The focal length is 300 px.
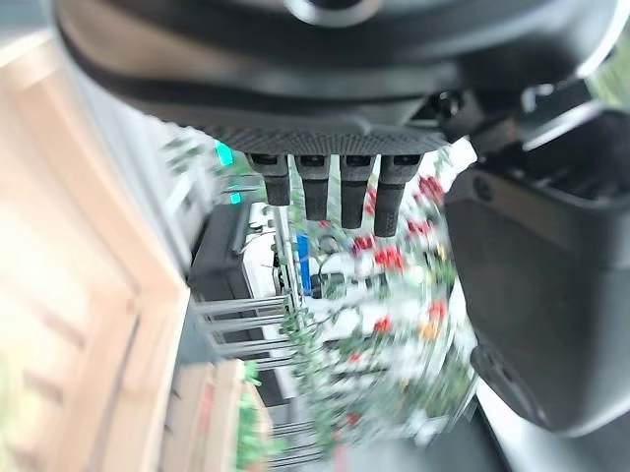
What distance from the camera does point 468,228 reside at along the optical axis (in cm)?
7.4

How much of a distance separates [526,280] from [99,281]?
0.502 m

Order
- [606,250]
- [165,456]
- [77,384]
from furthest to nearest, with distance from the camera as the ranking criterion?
[165,456] > [77,384] > [606,250]

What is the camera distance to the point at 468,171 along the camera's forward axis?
6.7 centimetres

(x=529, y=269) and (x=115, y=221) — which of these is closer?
(x=529, y=269)

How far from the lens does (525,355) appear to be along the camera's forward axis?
75 millimetres

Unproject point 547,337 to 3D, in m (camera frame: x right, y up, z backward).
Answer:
(0.048, -0.020, -0.066)

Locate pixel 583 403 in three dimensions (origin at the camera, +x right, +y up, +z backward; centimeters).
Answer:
(5.8, -3.6, -6.8)

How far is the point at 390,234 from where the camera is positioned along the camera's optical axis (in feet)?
0.537

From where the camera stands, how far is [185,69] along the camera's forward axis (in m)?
0.047

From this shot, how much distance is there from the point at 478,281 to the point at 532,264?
18 millimetres

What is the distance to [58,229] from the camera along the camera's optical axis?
35.2 cm

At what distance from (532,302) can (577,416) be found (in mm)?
32

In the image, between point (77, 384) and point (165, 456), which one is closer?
point (77, 384)

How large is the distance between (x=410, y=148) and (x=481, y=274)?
0.120 feet

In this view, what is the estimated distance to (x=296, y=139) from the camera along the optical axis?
0.214ft

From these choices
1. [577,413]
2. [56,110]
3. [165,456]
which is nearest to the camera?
[577,413]

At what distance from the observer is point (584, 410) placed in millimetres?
69

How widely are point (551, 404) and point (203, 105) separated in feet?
0.340

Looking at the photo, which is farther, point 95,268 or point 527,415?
point 95,268

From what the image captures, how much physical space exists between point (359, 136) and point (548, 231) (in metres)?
0.040

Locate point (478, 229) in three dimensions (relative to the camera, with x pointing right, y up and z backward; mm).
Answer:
(35, 4, -71)

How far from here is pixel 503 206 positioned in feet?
0.202
